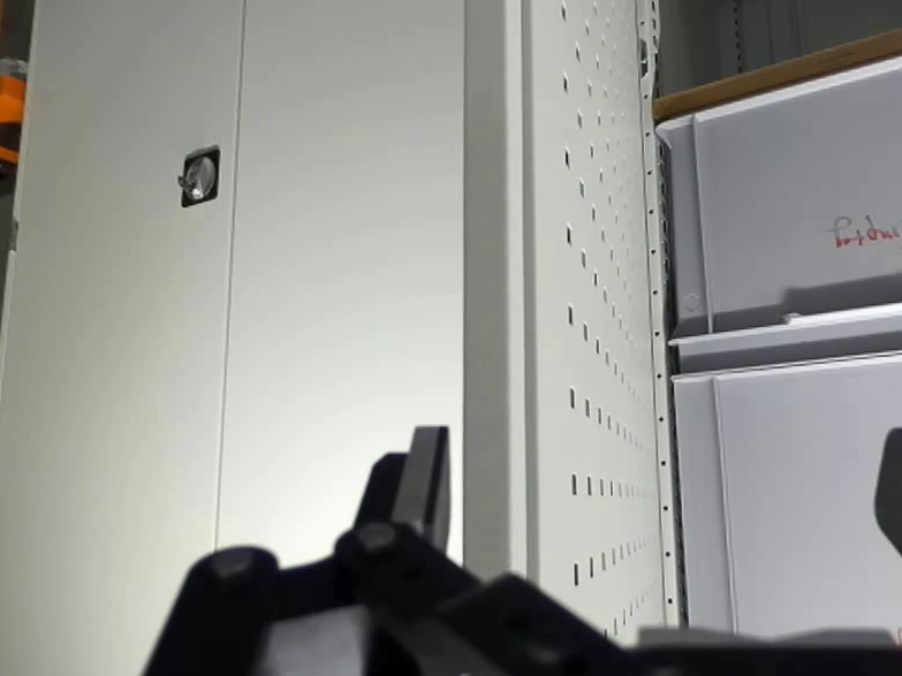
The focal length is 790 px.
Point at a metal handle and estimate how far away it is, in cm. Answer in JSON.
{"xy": [201, 177], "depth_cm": 131.5}
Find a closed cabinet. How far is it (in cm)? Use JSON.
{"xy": [345, 233], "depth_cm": 113.7}
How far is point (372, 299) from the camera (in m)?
1.09
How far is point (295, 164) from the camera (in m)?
1.21
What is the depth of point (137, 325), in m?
1.34
